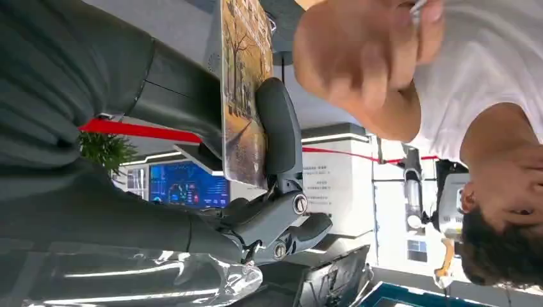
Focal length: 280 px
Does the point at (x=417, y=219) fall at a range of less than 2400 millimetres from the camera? yes
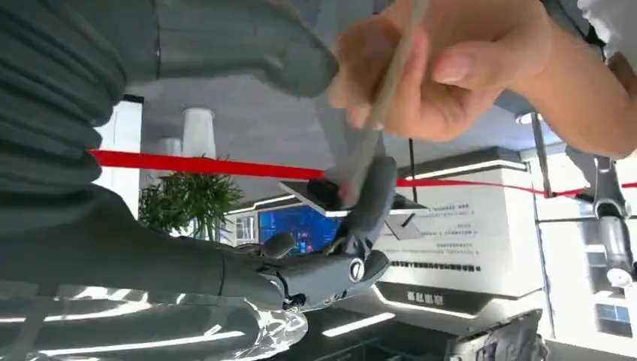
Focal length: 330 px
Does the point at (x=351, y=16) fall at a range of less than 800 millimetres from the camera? no
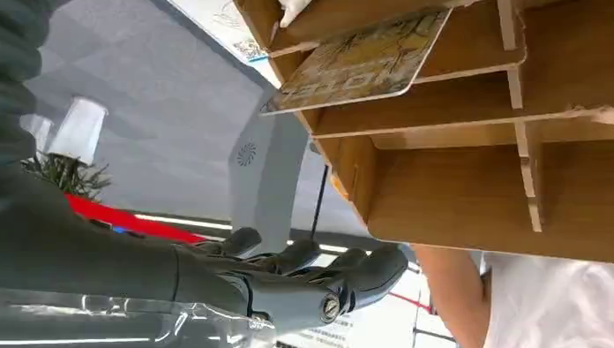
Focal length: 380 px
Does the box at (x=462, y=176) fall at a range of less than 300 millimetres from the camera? yes
